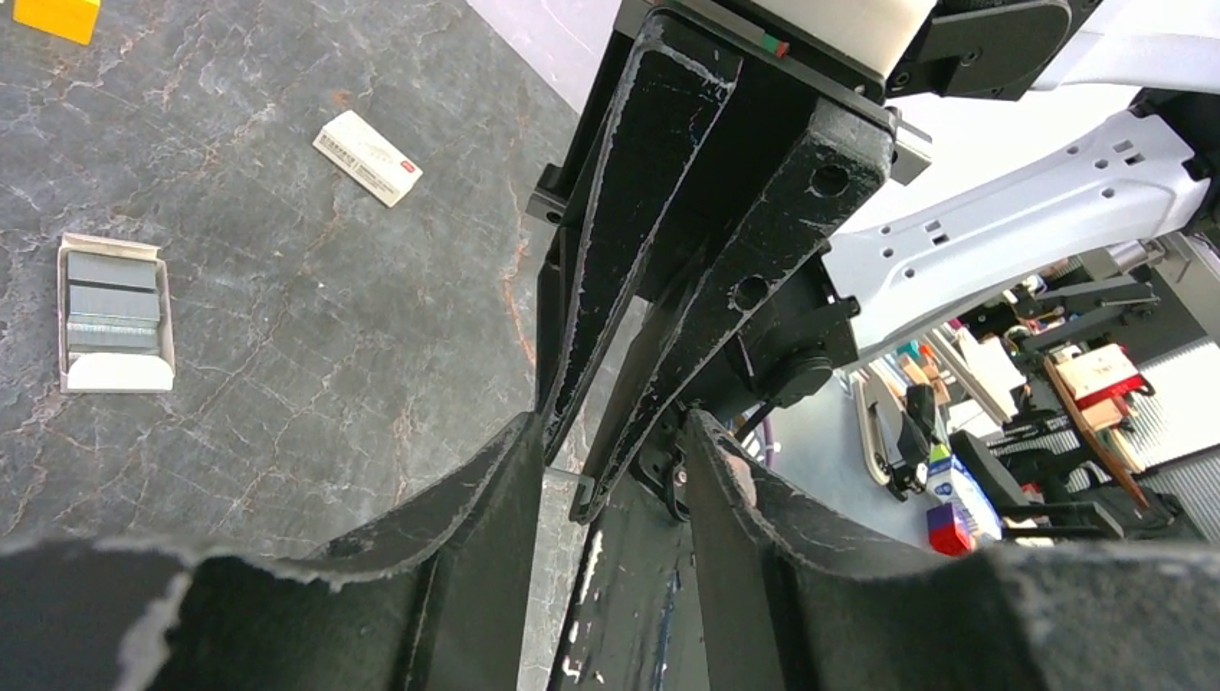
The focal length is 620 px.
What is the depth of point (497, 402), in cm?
35.6
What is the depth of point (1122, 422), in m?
2.871
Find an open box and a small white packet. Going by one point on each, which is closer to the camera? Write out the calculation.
Open box: at (112, 308), depth ~ 22.6 cm
Small white packet: at (367, 157), depth ~ 36.1 cm
Depths: 22.6 < 36.1
Closer to the camera: open box
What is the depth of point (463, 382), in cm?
34.6
